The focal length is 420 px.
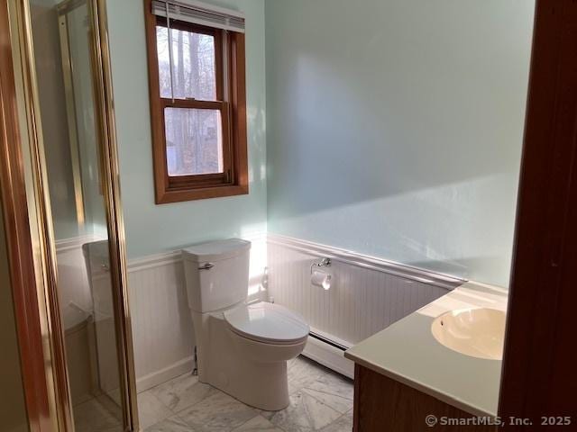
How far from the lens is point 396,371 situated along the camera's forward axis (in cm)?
124

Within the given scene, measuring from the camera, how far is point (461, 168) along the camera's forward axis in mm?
1969

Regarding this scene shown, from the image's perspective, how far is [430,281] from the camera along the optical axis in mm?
2127

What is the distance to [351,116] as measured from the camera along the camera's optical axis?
2371mm

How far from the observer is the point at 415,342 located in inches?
55.1

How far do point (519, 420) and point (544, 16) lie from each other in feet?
1.60

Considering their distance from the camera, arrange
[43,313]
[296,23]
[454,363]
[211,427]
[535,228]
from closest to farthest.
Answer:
1. [535,228]
2. [43,313]
3. [454,363]
4. [211,427]
5. [296,23]

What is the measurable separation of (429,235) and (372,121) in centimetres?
67

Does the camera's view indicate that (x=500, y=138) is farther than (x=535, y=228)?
Yes

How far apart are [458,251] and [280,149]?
1316 mm

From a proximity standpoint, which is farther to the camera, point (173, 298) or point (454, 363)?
point (173, 298)

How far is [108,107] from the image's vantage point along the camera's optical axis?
4.60ft

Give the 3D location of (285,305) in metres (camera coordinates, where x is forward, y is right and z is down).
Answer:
(2.94, -0.02, 0.62)

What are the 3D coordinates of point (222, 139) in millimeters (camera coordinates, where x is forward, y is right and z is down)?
(2766, -433, -503)

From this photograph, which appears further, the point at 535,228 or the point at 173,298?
the point at 173,298

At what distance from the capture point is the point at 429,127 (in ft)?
6.74

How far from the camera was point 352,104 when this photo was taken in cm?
236

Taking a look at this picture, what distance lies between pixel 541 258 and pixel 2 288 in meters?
0.87

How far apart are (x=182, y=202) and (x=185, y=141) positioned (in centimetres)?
38

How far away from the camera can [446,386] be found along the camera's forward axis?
3.79 ft

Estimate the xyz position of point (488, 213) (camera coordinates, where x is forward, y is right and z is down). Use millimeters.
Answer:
(1904, 898, -10)

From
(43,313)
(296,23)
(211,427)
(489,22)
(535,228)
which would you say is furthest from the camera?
(296,23)

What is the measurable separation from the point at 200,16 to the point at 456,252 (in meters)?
1.90
